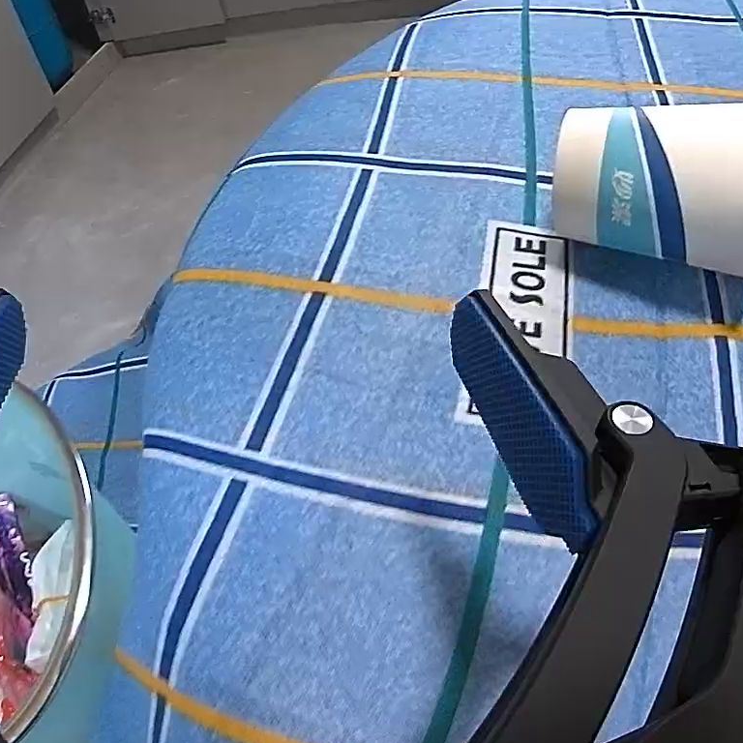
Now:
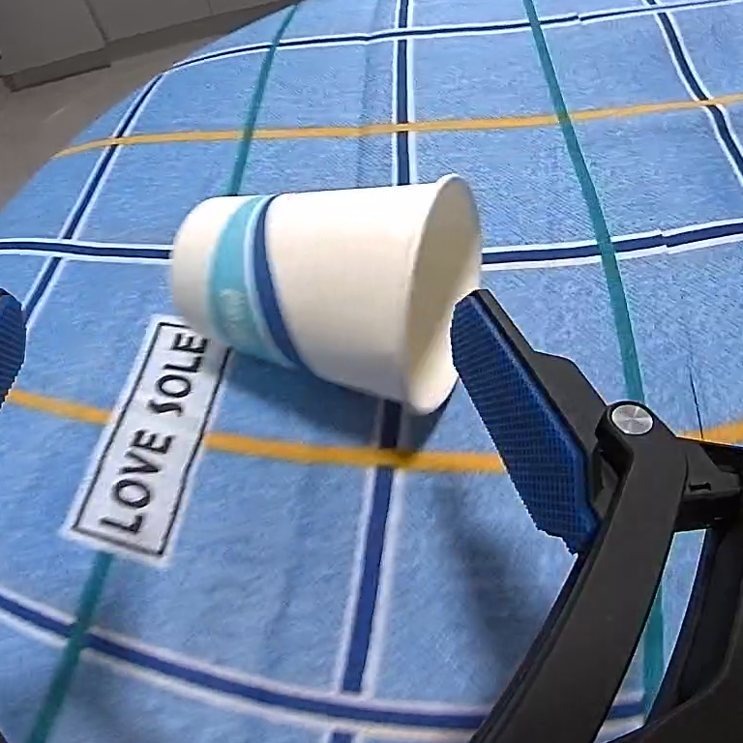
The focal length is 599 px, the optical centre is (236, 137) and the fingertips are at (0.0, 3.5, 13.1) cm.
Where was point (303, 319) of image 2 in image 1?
[691, 202]
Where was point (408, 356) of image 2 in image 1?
out of view
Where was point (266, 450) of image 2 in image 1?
[625, 329]
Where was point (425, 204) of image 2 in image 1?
out of view
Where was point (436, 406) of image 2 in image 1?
out of view
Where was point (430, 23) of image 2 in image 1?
[659, 9]
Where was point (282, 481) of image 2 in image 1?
[645, 353]
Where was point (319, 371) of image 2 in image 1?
[690, 258]
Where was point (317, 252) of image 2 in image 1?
[698, 155]
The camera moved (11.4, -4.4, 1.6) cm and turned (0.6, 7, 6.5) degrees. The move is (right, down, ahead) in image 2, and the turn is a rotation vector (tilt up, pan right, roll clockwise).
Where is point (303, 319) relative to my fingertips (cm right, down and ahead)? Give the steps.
Match in image 1: (691, 202)
Lens distortion: too large to triangulate
Depth ≈ 15.7 cm
Right of the camera ≈ 1.8 cm
Down from the camera ≈ 5.0 cm
From the fingertips = (right, down, depth) - fingertips = (1.8, 5.0, 15.7) - (0.0, 3.5, 13.1) = (1.8, 1.5, 2.6) cm
Between the fingers? no
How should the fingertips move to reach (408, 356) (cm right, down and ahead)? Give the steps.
Match in image 1: out of view, so can't triangulate
Depth ≈ 14.0 cm
Right of the camera ≈ 4.4 cm
Down from the camera ≈ 5.5 cm
From the fingertips = (right, down, depth) - fingertips = (4.4, 5.5, 14.0) - (0.0, 3.5, 13.1) = (4.4, 2.0, 0.9) cm
Between the fingers? no
